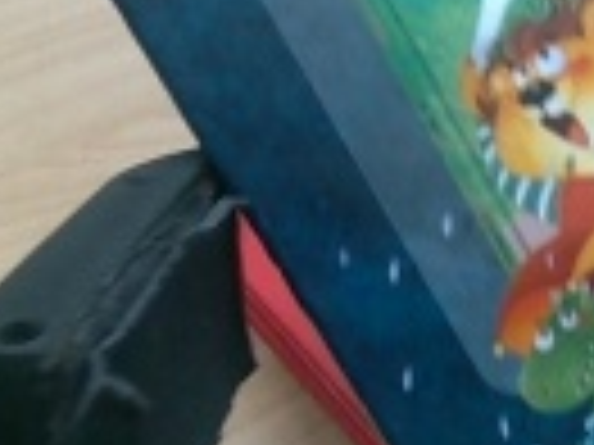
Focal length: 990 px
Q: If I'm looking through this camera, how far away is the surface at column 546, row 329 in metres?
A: Close to 0.092 metres.
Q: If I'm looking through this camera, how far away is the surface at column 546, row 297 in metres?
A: Close to 0.092 metres.
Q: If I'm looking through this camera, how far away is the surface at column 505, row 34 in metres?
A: Close to 0.089 metres.
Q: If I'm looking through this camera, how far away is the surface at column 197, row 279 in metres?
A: Close to 0.086 metres.
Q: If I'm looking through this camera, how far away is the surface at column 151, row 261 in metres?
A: Close to 0.082 metres.
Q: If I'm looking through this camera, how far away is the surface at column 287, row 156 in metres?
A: Close to 0.089 metres.
